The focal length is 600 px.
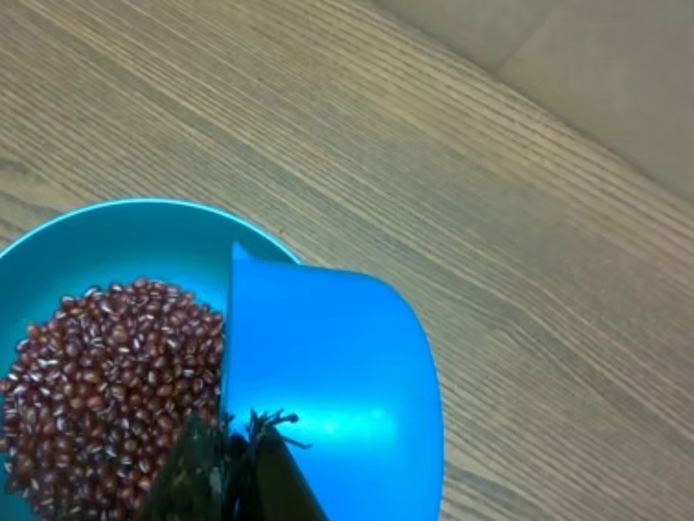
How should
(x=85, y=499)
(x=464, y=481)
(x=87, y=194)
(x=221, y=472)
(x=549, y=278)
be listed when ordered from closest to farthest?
(x=221, y=472), (x=85, y=499), (x=87, y=194), (x=464, y=481), (x=549, y=278)

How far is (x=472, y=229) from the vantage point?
41.0 centimetres

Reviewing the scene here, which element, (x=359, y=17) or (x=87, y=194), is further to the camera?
(x=359, y=17)

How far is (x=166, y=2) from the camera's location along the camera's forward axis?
388 mm

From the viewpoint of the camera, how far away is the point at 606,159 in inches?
18.36

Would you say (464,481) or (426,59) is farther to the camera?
(426,59)

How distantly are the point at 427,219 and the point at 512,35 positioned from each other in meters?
0.14

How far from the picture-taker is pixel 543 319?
0.41 m

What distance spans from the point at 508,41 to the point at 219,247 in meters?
0.28

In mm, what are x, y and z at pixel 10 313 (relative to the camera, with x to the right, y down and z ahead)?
(-145, 24, 238)

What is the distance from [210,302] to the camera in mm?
292

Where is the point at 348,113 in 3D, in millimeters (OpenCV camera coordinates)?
(0, -100, 407)

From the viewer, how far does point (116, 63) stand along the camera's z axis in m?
0.36

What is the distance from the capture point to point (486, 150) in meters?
0.43

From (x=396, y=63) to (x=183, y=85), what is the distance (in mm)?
155

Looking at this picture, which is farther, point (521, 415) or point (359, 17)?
point (359, 17)

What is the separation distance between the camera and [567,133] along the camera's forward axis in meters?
0.46

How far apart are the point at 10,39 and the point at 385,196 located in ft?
0.86

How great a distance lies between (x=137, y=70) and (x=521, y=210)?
27.3 centimetres

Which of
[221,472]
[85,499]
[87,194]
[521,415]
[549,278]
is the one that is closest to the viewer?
[221,472]

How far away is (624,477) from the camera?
391 mm

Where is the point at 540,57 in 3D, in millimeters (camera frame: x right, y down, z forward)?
(130, -139, 430)

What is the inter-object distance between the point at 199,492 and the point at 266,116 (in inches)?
13.53
